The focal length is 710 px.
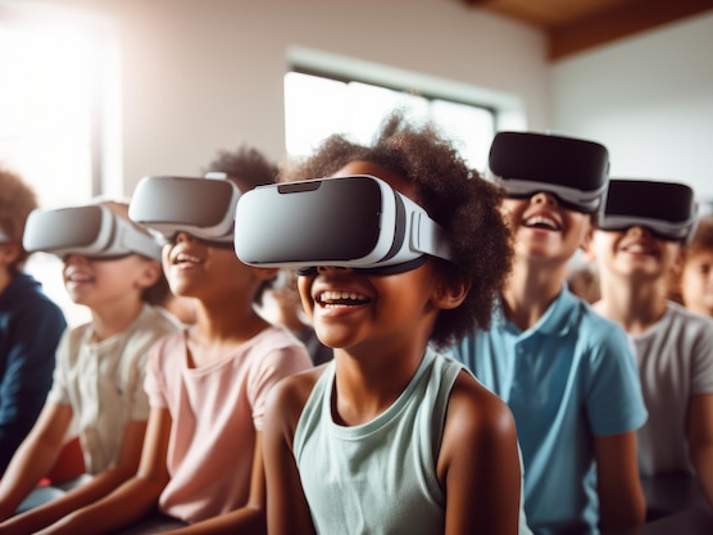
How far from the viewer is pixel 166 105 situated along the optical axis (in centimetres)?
127

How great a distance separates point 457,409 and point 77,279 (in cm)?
50

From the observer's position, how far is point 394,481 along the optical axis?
0.52 metres

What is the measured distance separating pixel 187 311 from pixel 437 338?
0.38 metres

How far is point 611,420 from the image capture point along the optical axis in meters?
0.70

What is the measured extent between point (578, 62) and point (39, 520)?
4.64ft

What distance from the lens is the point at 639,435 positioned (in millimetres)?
918

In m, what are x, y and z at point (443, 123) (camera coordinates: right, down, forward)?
(0.07, -0.12, 0.60)

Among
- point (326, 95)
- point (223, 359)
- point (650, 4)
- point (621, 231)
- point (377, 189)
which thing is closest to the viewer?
point (377, 189)

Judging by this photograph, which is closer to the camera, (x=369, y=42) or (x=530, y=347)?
(x=530, y=347)

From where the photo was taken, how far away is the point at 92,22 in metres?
1.12

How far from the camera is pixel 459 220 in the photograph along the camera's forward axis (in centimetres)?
55

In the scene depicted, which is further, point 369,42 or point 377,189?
point 369,42

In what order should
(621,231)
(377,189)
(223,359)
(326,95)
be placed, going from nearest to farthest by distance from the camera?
(377,189) → (223,359) → (621,231) → (326,95)

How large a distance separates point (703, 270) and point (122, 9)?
3.61ft

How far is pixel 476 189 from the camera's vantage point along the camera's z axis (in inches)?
22.5

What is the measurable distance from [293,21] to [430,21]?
339 mm

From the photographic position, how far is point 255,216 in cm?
49

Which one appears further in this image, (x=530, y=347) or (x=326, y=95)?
(x=326, y=95)

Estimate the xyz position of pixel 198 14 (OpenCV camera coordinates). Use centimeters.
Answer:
(-30, -47, 131)

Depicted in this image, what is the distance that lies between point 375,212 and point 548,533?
0.43m

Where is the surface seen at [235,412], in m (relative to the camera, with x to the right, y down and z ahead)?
(-0.12, 0.14, 0.71)

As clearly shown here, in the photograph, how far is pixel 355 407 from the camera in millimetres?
561
